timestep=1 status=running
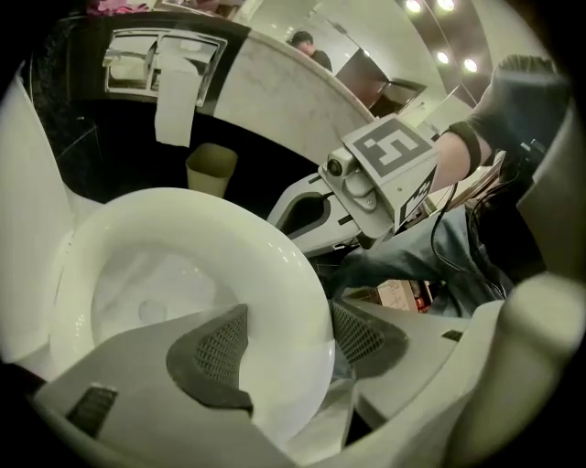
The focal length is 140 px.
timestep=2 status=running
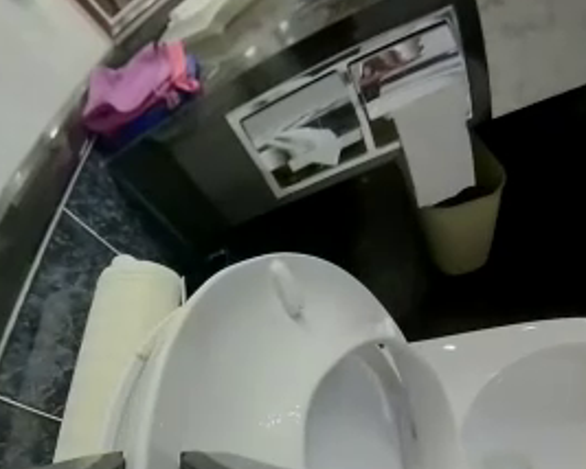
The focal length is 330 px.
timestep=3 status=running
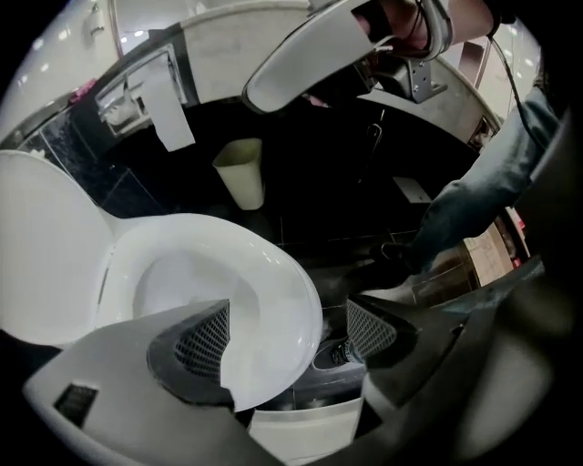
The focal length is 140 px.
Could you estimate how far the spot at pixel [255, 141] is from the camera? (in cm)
Somewhere near 64.4 cm.

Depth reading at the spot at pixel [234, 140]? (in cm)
Around 63.4 cm.

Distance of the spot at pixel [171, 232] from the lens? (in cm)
About 23.7 cm.

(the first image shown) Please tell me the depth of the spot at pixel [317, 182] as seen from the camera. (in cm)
Roughly 15.3 cm.

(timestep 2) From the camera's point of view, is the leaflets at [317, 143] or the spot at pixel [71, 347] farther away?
It would be the leaflets at [317, 143].

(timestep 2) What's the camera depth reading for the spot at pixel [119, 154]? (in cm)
Looks like 43.1 cm.

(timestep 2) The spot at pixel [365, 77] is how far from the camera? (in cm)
It's 42.7 cm away.

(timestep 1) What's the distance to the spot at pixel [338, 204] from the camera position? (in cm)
Roughly 13.6 cm.

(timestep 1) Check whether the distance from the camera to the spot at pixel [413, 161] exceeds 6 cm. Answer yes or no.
yes

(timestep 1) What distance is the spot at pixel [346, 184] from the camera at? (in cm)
12.4 cm, roughly.

